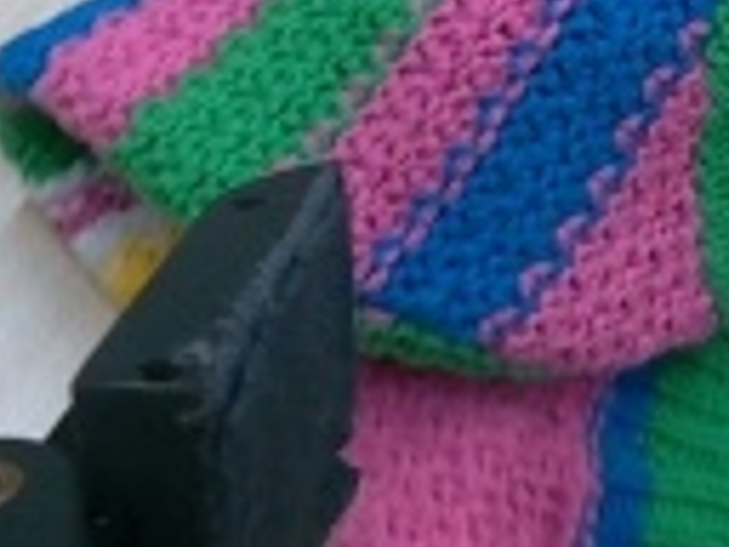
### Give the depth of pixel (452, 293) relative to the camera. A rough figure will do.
around 135 millimetres

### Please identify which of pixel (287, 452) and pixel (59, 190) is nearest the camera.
pixel (287, 452)

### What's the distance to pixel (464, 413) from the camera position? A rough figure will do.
around 153 millimetres

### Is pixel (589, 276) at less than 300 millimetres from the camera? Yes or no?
yes

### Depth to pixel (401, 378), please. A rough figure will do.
around 154 millimetres

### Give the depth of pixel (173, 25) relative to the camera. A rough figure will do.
around 147 millimetres

